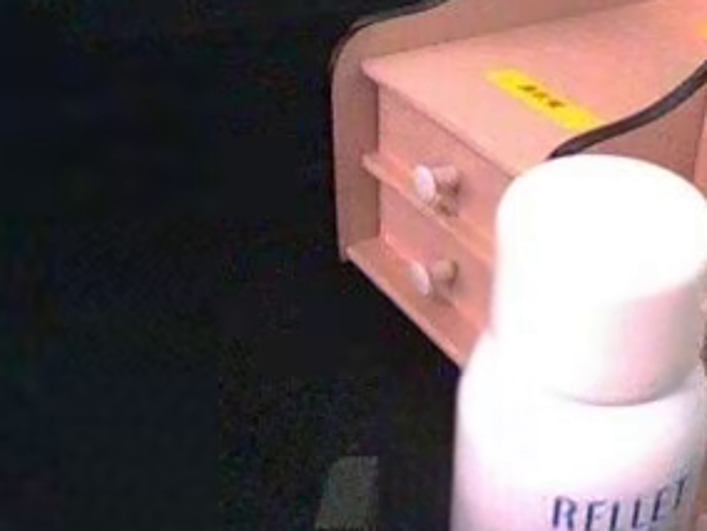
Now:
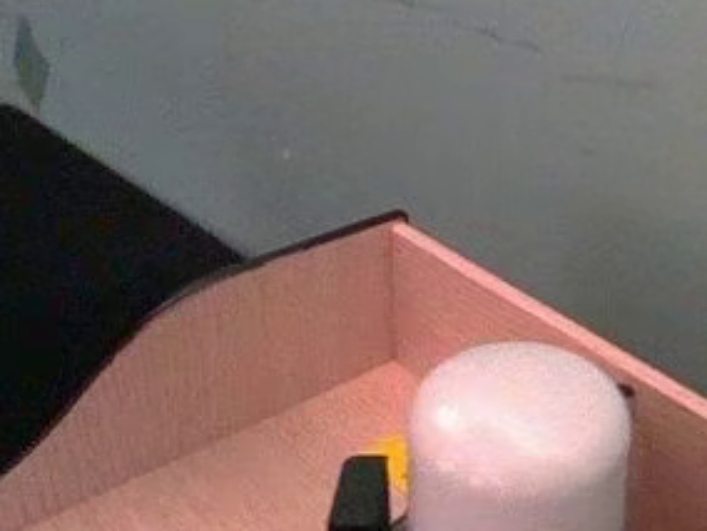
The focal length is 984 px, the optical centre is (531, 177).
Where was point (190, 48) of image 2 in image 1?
out of view
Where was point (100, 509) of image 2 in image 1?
[515, 35]
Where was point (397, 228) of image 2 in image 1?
out of view
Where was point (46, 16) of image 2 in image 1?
out of view
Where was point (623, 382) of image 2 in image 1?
out of view
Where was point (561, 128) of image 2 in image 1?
out of view
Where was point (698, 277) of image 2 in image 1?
out of view
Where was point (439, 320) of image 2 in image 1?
out of view
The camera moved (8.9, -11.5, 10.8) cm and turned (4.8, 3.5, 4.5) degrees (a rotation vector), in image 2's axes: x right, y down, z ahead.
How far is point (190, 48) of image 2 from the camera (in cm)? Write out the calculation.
Same point in image 1: out of view, so can't triangulate
Estimated depth ≈ 56.0 cm
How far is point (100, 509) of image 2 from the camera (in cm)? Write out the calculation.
Same point in image 1: (515, 35)
Lens distortion: small
With the camera's turn undone = (515, 35) rotated by (-4.8, -3.5, -4.5) degrees = (447, 122)
Shift in y = 122 - 509 = -387 px
Pixels from centre = 122 - 177 = -55 px
Depth = (focal length * move down - pixels from centre * move ahead) / shift = (984 * (-11.5) - (-55) * 10.8) / (-387) = (-11316 - (-594)) / (-387) = -10722 / (-387) = 27.7 cm
